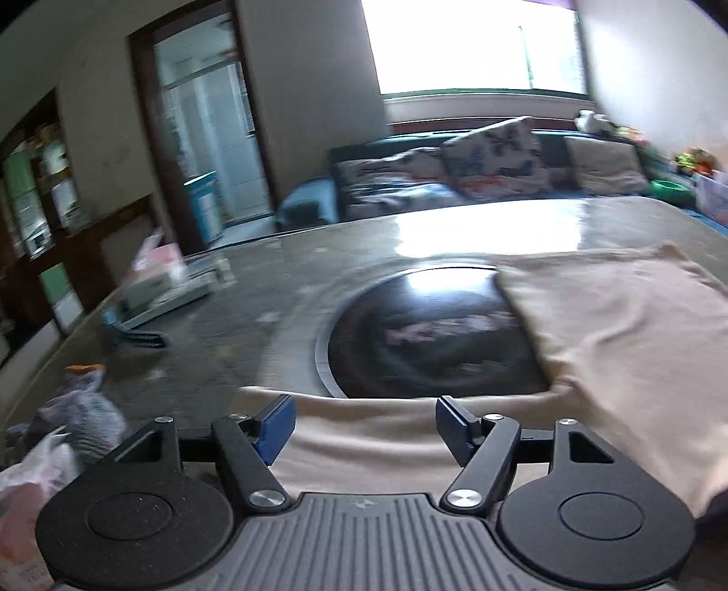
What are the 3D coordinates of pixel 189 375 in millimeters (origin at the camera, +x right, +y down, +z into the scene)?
(-165, 53, 287)

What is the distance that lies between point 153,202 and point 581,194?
9.561 ft

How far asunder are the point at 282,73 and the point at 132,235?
155.8cm

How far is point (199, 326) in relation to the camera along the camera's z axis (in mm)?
364

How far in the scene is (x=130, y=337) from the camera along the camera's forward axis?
33.7 cm

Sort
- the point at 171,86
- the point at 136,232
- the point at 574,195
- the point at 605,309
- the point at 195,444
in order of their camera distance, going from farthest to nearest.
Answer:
the point at 171,86
the point at 136,232
the point at 574,195
the point at 605,309
the point at 195,444

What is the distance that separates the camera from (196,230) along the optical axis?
2.366m

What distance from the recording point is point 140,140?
1.773 metres

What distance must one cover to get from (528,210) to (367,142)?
174.6 cm

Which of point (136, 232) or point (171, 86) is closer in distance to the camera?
point (136, 232)

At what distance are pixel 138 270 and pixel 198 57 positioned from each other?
4.361 meters

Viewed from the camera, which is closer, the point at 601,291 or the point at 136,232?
the point at 601,291

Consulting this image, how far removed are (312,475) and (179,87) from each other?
4627 millimetres

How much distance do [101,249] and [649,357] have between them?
2.869 metres

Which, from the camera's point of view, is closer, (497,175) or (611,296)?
(611,296)

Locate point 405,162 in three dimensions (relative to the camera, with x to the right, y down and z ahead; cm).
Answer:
(23.5, -90.4, 180.0)

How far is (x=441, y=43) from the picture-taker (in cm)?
210.6

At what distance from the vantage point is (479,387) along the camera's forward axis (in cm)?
22.7

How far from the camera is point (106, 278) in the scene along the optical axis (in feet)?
6.768

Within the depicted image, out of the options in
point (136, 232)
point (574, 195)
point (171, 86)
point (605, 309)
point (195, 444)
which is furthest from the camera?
point (171, 86)

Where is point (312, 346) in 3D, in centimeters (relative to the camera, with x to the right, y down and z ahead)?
(-4.6, 2.4, 30.0)

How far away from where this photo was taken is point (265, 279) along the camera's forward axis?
43.7cm

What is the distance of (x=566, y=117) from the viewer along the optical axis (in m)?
2.251
